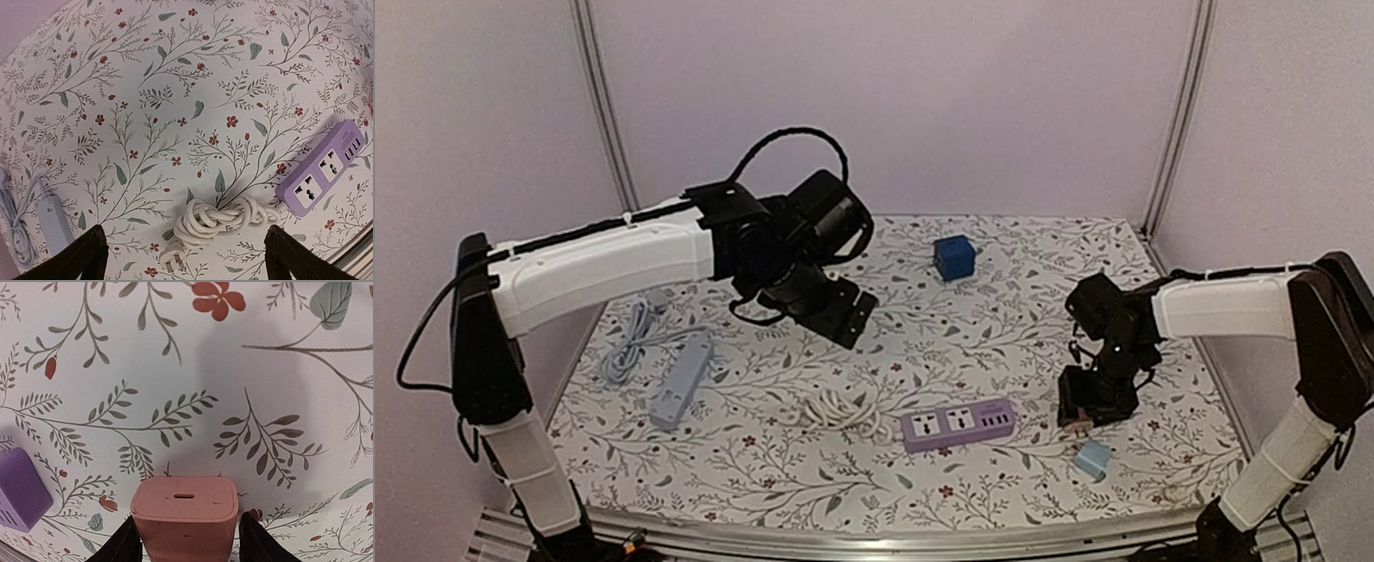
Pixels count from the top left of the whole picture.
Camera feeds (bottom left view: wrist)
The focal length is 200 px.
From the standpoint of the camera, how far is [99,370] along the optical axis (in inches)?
2.98

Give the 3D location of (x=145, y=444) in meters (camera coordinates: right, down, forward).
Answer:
(-0.018, 0.011, 0.085)

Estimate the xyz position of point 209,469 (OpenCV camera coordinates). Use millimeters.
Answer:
(10, 22, 87)

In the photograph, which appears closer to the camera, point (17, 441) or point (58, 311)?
point (58, 311)

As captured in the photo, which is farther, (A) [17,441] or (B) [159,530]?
(A) [17,441]

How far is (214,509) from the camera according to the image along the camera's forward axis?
70 millimetres

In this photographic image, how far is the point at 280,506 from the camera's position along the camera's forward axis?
9.1 cm

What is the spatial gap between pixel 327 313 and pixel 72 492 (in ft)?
0.530

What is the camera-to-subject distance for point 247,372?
0.231 feet

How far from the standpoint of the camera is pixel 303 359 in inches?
2.59

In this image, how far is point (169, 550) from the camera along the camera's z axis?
2.97 inches

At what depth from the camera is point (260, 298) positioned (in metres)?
0.060

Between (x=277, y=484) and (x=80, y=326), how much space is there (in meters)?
0.115

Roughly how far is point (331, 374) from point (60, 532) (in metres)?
0.211

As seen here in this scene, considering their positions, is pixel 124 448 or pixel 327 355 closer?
pixel 327 355

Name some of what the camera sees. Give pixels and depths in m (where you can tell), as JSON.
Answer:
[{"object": "strip", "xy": [17, 489]}, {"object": "pink block", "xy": [185, 514], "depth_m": 0.069}]

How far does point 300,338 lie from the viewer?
63 mm

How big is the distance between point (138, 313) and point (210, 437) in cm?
5.7
